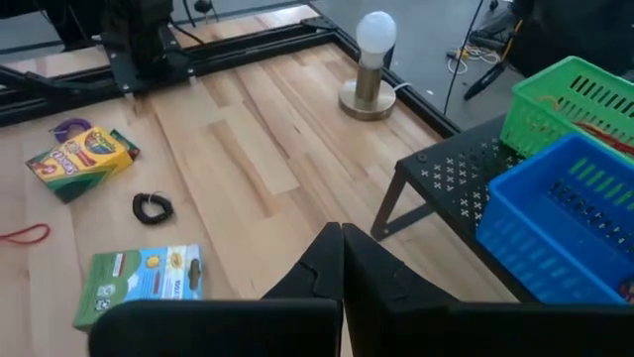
Operator: Need depth of the surface at [379, 266] from the camera. Answer in centimeters. Roughly is fine. Leave out the unit.
Robot: 7
Operator: between the surface at [459, 18] and the surface at [58, 119] which is further from camera
Robot: surface at [459, 18]
Operator: What distance is the surface at [17, 160] from the camera at in centimeters? Roughly is fine. Leave out the unit.
Robot: 44
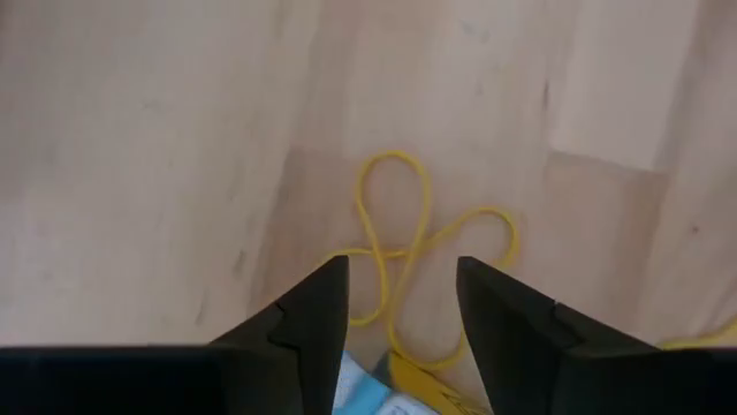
Operator: Need depth of the surface at [135, 317] from the camera. Answer in centimeters. Roughly is fine. Leave out the unit.
Robot: 14
Operator: between the surface at [532, 383] and the surface at [133, 212] which is further from camera
Robot: surface at [133, 212]
Operator: What distance is the surface at [43, 235] from the camera at in centimeters? Roughly is fine. Leave out the unit.
Robot: 14
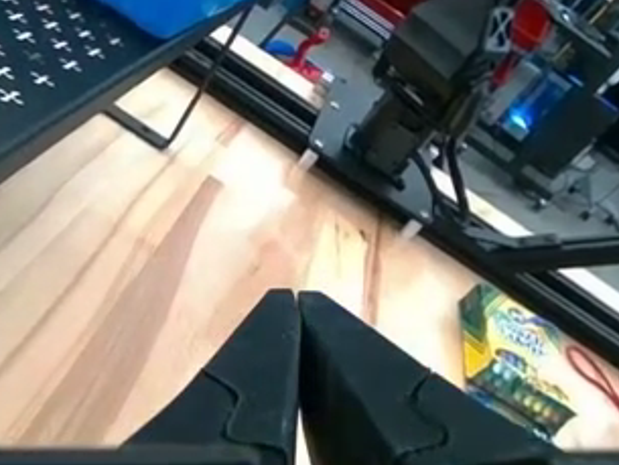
Operator: Need depth of the surface at [63, 443] from the camera. Answer in centimeters. Roughly is fine. Leave out the unit.
Robot: 25
Operator: between the surface at [577, 163] and the surface at [617, 419] which is further from camera
Robot: surface at [577, 163]
Operator: What distance is the surface at [126, 297] from the camera at in centimeters? Roughly is fine. Leave out the unit.
Robot: 33
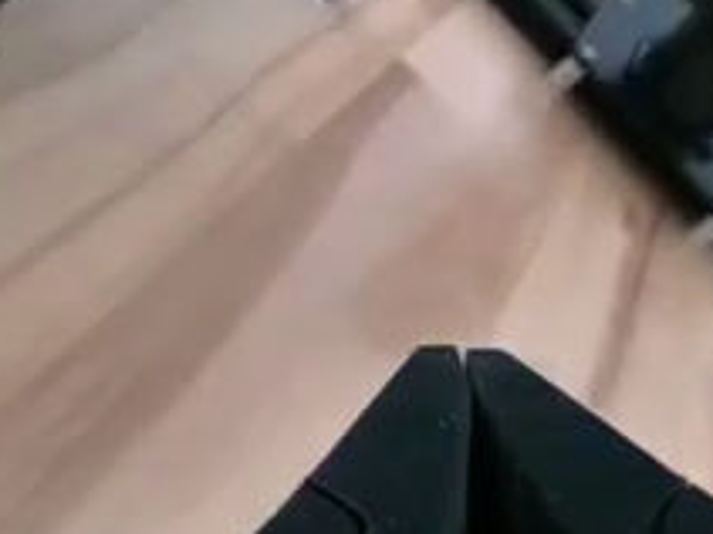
Operator: Need depth of the surface at [89, 255] from the camera. Answer in centimeters. Roughly is fine. Leave out the unit.
Robot: 28
Operator: between the surface at [518, 518] and the surface at [119, 62] which is further from camera
Robot: surface at [119, 62]
Operator: What distance is the surface at [92, 525] from the camera at in centimeters? Roughly is fine. Leave out the unit.
Robot: 24
